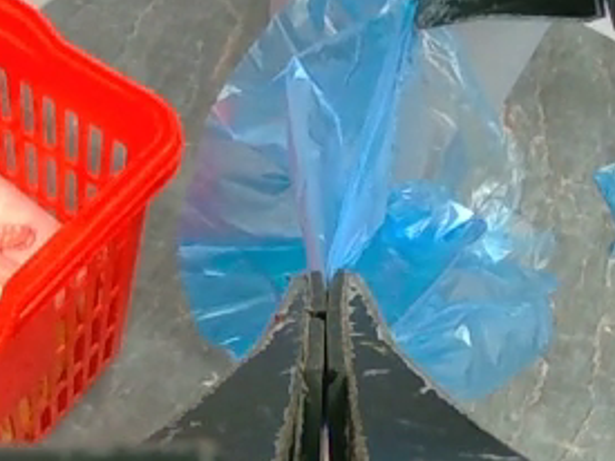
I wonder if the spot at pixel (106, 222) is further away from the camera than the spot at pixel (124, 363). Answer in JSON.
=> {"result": false}
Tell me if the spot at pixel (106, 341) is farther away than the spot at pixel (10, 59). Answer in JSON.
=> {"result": true}
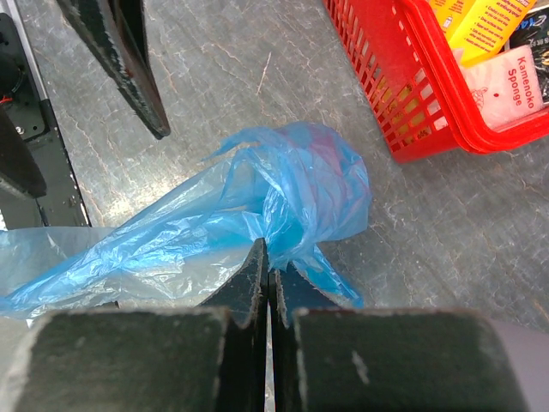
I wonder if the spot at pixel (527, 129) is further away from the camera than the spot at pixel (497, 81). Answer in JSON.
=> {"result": false}
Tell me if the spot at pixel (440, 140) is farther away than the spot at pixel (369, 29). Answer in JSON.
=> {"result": false}
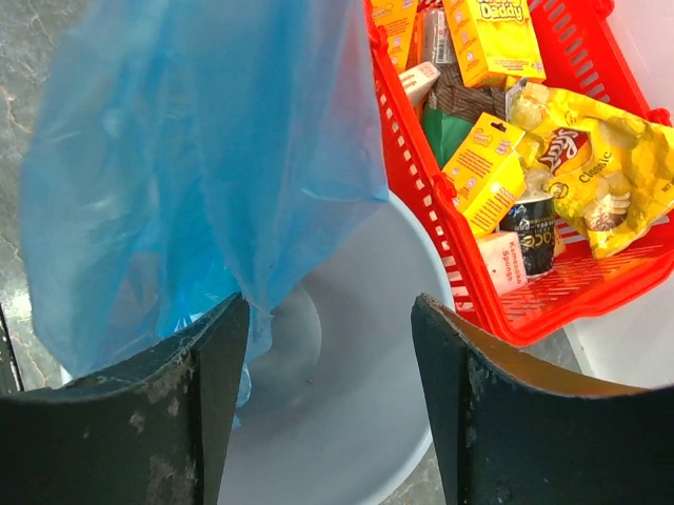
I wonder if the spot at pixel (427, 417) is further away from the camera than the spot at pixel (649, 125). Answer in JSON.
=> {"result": false}
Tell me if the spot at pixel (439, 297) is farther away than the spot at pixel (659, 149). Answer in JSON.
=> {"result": false}
